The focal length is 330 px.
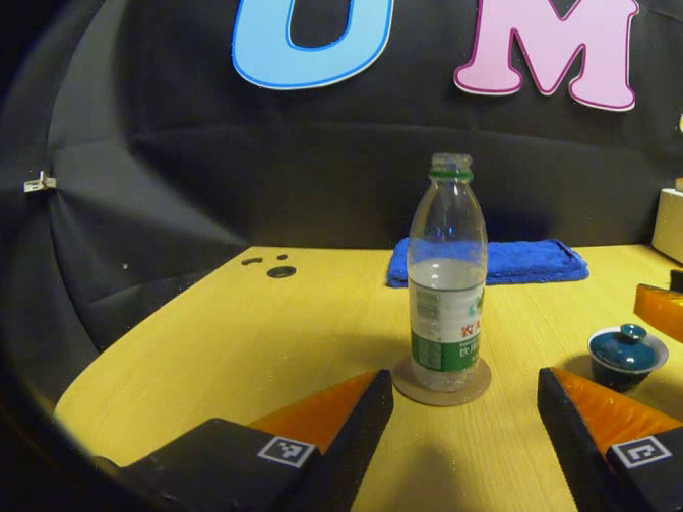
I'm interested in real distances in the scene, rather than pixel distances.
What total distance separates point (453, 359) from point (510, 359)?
0.11m

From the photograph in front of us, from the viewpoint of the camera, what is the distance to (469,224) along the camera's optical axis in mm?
202

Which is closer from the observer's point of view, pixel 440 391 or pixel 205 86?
pixel 440 391

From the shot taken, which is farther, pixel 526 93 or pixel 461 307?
pixel 526 93

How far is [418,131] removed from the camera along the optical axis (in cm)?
47.2

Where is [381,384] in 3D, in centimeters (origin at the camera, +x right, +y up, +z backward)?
(1.5, -7.0, -14.6)

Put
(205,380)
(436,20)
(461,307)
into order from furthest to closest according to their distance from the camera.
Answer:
(436,20)
(205,380)
(461,307)

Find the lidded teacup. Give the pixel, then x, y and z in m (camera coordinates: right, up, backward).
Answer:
[627, 355], at (0.226, -0.107, -0.183)

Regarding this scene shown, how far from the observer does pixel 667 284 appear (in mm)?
338

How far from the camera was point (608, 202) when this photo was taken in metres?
0.46

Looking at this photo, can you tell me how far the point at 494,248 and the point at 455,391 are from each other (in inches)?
14.11

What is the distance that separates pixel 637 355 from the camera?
0.18 metres

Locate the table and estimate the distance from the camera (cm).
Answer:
[234,331], 41.2 cm

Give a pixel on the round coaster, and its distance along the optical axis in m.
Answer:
(443, 397), 0.261 m

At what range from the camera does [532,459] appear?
0.568 feet

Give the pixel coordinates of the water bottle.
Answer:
[447, 280]

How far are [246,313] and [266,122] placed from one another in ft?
1.14

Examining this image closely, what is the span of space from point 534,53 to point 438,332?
50.0cm

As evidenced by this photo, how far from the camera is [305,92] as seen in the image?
473 mm

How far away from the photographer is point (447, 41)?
1.253 ft

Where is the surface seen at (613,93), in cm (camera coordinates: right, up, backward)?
(44.2, 32.2, -34.4)
